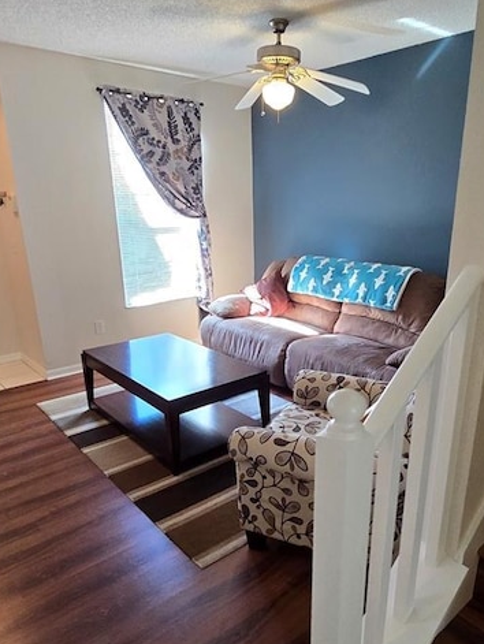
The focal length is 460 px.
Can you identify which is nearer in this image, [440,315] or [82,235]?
[440,315]

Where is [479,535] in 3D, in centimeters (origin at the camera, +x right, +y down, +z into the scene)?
(68, 61, 121)

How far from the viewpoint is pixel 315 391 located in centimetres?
236

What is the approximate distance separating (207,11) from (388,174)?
72.3 inches

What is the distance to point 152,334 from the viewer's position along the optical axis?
4793 millimetres

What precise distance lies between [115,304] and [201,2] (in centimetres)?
254

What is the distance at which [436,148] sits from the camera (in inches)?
139

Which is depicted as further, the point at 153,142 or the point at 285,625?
the point at 153,142

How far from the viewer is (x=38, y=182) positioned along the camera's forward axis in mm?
3909

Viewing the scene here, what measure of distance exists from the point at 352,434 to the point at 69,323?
12.5ft

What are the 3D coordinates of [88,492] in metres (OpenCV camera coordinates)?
(-0.82, 0.94, 2.51)

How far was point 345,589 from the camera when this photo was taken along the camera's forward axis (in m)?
0.90

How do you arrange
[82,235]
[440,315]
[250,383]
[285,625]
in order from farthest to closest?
[82,235] > [250,383] > [285,625] > [440,315]

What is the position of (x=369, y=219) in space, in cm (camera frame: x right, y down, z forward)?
(117, -89, 412)

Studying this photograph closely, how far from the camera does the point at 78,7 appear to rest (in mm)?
2920

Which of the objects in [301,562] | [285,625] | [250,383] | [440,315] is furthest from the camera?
[250,383]

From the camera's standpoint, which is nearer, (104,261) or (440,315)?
(440,315)

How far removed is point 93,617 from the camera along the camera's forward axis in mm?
1738

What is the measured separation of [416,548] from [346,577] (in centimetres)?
32

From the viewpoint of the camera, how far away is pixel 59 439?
3.10 metres

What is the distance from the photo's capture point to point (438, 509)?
117cm

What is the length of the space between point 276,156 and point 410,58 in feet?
5.24

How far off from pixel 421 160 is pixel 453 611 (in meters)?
3.33
